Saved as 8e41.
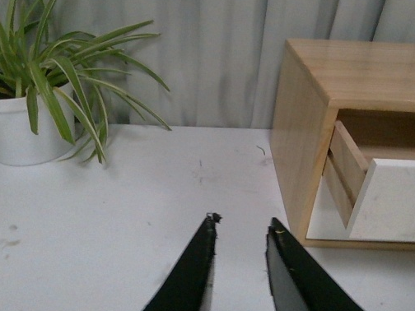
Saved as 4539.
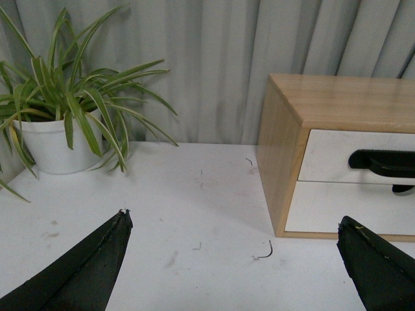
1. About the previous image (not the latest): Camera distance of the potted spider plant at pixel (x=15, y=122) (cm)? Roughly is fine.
approximately 50 cm
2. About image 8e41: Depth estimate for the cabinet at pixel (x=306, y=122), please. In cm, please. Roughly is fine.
approximately 39 cm
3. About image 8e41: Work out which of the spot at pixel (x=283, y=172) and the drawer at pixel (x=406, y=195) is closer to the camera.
the drawer at pixel (x=406, y=195)
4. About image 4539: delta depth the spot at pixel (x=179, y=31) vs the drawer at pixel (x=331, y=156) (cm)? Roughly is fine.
approximately 21 cm
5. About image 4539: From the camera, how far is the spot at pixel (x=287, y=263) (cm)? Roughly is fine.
approximately 38 cm
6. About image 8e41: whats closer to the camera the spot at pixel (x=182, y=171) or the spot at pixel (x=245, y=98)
the spot at pixel (x=182, y=171)
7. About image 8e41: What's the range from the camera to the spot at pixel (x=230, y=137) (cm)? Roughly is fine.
approximately 67 cm
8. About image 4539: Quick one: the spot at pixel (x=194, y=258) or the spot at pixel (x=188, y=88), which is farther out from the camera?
the spot at pixel (x=188, y=88)
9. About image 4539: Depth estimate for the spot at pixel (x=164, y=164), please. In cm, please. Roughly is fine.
approximately 61 cm
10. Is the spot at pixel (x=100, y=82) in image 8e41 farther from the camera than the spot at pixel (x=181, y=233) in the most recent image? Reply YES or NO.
YES
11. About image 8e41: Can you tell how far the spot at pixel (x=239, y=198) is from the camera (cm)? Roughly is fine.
approximately 51 cm
